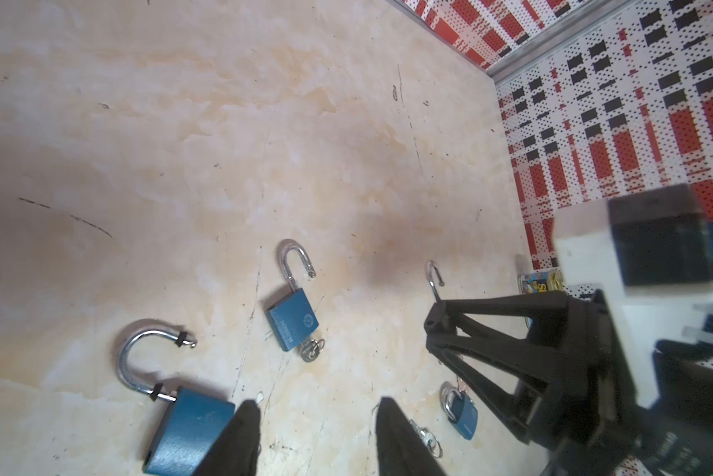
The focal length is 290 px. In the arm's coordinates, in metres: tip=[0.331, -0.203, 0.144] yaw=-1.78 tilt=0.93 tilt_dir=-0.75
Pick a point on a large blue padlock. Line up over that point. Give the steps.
Large blue padlock: at (186, 433)
Where the gripper would land: (205, 381)
Gap right in the picture ≈ -0.013 m
Gap up in the picture ≈ -0.025 m
Picture right, in the arm's axes = (cos(yaw), sin(yaw)) = (cos(-1.78), sin(-1.78)) = (-0.208, -0.978)
Picture up, in the arm's axes = (-sin(yaw), cos(yaw)) = (0.978, -0.208)
Move = gap right × picture right + gap up × picture up = -0.013 × (-0.208, -0.978) + (-0.025) × (0.978, -0.208) = (-0.022, 0.018) m
Goal = tip + move = (0.331, -0.203) + (-0.022, 0.018) = (0.309, -0.185) m
Distance to move = √((-0.022)² + 0.018²) = 0.028 m
Lined up already (within 0.02 m)? 0.028 ≥ 0.02, so no
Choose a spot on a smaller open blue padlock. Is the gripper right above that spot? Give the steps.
Smaller open blue padlock: at (291, 322)
Where the gripper would land: (205, 381)
Gap right in the picture ≈ 0.058 m
Gap up in the picture ≈ 0.038 m
Picture right, in the arm's axes = (cos(yaw), sin(yaw)) = (cos(-1.78), sin(-1.78)) = (-0.208, -0.978)
Picture up, in the arm's axes = (-sin(yaw), cos(yaw)) = (0.978, -0.208)
Move = gap right × picture right + gap up × picture up = 0.058 × (-0.208, -0.978) + 0.038 × (0.978, -0.208) = (0.025, -0.065) m
Goal = tip + move = (0.331, -0.203) + (0.025, -0.065) = (0.356, -0.268) m
Distance to move = √(0.025² + (-0.065)²) = 0.070 m
Lined up (within 0.02 m)? 0.070 ≥ 0.02, so no
